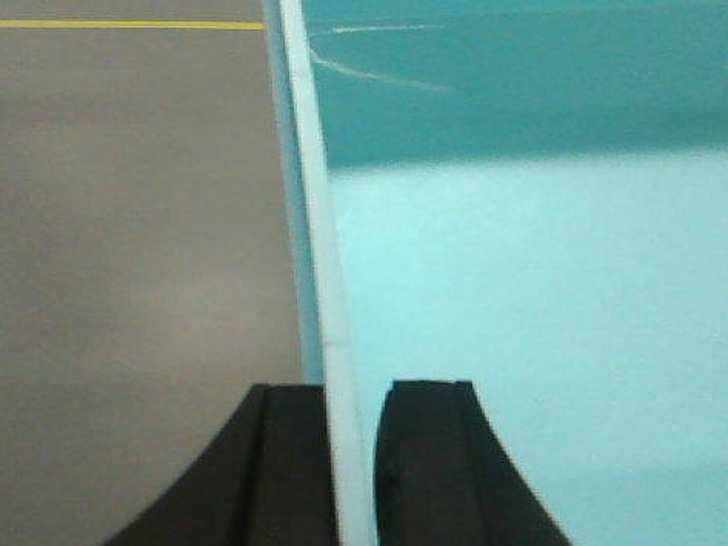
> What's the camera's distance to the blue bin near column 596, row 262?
Maybe 22.5 centimeters.
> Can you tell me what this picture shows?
A close, slightly blurry view of two dark gripper fingers straddling the rim of a light blue, bin-like container, with a plain grey-brown surface to the left.
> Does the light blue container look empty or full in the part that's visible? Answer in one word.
Empty
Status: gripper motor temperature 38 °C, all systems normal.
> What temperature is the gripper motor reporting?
The gripper motor is reporting 38 °C.
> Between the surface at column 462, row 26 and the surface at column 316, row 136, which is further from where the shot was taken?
The surface at column 462, row 26.
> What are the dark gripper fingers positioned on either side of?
the light blue rim
